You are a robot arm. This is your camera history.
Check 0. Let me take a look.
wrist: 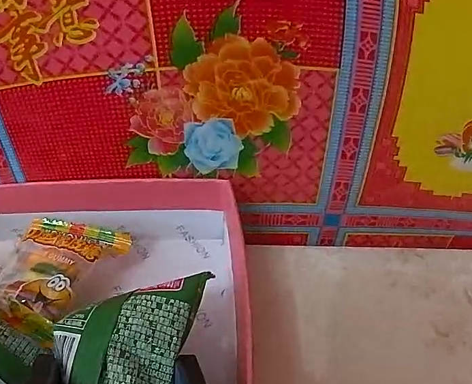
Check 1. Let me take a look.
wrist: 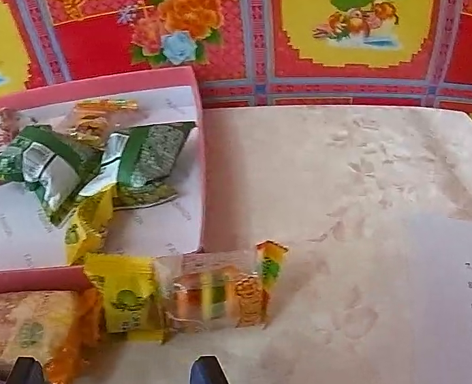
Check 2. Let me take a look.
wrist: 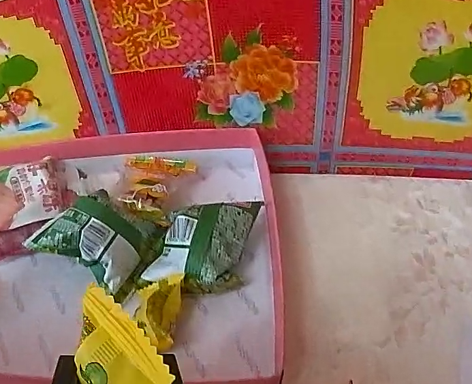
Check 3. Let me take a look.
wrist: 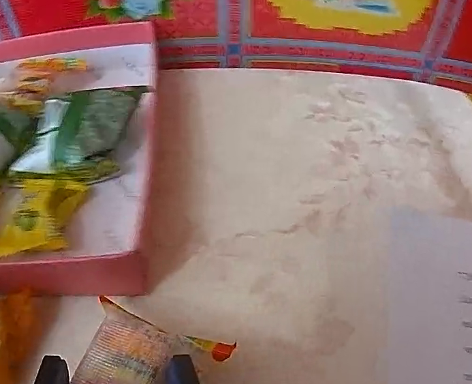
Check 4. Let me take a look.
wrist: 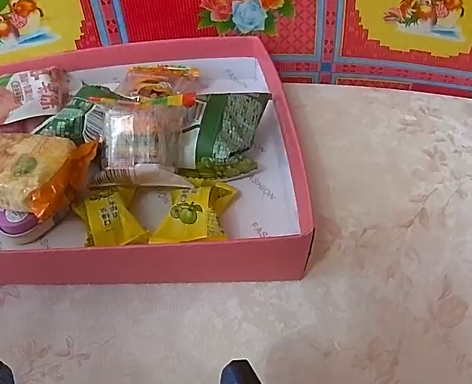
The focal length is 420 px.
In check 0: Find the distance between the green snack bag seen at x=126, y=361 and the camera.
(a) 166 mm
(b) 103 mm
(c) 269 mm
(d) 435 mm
(b)
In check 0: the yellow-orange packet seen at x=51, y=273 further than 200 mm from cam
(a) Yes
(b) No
(b)
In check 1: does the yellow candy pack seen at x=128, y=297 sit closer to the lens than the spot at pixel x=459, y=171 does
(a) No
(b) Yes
(b)
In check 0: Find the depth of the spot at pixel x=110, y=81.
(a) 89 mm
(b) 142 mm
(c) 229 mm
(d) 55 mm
(b)
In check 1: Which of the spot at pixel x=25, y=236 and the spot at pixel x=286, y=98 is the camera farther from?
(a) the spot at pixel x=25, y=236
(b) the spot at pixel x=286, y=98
(b)
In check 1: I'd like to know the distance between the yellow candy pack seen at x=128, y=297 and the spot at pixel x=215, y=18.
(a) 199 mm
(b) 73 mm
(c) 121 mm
(a)
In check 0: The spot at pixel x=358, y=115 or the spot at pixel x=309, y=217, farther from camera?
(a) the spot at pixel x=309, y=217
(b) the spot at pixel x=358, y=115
(a)
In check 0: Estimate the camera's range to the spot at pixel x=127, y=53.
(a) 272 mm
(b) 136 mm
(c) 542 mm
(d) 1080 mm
(b)
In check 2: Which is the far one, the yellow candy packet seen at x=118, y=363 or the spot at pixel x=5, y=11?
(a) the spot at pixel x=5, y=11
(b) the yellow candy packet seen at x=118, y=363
(a)
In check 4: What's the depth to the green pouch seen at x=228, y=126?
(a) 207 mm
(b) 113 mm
(a)
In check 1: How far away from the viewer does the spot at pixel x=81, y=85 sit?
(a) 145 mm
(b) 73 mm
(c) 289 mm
(c)
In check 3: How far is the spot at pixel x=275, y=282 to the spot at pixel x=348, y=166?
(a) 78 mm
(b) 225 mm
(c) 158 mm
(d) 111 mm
(a)
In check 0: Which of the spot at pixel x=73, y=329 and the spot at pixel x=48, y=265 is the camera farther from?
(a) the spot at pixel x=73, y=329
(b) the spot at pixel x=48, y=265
(b)
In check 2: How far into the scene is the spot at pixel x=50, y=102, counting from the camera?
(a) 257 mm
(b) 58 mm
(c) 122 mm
(a)
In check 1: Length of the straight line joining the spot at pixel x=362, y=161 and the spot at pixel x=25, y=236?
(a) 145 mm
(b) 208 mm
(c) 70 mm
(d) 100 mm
(b)
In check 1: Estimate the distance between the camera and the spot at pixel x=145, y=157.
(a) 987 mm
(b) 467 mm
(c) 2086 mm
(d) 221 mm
(d)
